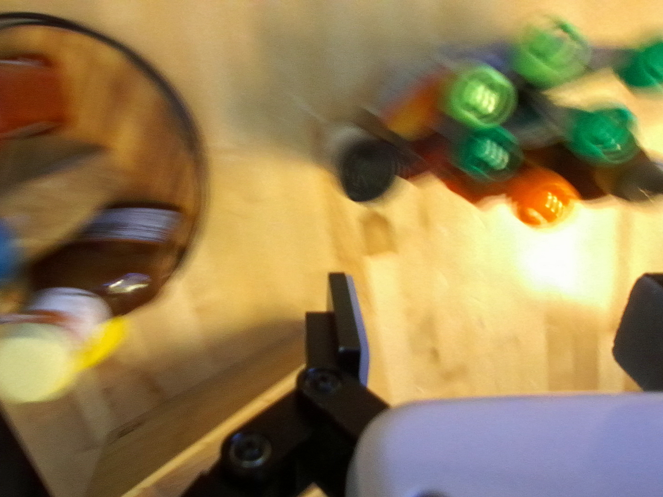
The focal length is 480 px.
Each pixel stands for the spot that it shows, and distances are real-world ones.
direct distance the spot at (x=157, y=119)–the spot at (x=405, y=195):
22.1 cm.
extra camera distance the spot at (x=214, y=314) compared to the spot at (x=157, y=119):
9.2 cm.
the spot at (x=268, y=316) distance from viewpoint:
46.5 cm.
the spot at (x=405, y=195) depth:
44.3 cm.
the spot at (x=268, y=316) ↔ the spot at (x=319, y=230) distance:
10.0 cm.
